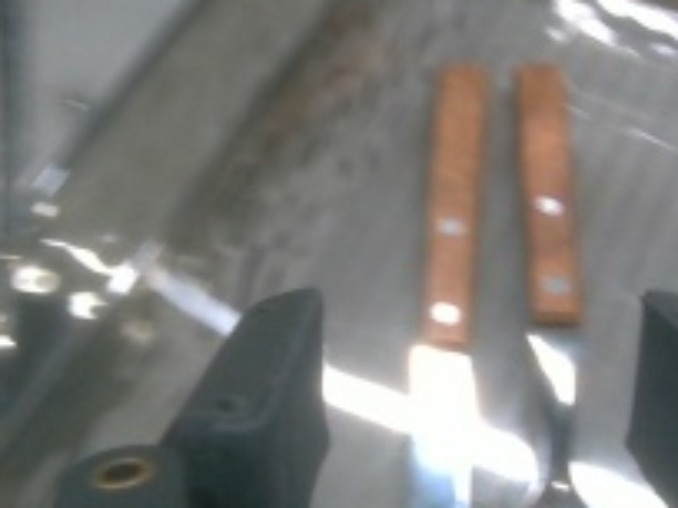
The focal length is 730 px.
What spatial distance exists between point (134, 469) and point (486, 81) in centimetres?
19.3

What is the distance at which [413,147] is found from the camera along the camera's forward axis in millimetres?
242

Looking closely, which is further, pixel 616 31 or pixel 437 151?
pixel 616 31

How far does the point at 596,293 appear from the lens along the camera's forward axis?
0.696 ft

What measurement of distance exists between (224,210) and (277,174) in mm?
16

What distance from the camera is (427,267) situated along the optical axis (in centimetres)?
22.3

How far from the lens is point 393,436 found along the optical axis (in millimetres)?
200

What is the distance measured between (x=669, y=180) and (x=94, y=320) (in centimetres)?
17.7

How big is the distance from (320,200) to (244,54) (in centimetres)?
4.5

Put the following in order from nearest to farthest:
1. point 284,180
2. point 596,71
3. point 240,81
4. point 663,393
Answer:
point 663,393 < point 284,180 < point 240,81 < point 596,71

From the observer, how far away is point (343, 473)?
0.20m

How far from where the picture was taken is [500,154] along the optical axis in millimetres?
238

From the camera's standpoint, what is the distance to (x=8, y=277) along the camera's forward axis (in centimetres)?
15.8

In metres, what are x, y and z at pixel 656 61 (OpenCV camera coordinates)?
(0.113, -0.068, 0.249)

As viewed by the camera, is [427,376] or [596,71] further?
[596,71]

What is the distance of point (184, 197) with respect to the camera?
183mm

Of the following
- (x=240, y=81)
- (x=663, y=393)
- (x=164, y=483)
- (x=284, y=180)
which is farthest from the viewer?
(x=240, y=81)

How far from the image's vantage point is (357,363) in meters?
0.21

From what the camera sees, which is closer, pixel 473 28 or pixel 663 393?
pixel 663 393

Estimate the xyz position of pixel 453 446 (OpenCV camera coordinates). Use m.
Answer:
(0.032, 0.054, 0.196)

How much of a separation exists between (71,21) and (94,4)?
0.036 feet

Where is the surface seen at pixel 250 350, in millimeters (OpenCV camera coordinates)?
(-10, 12, 87)
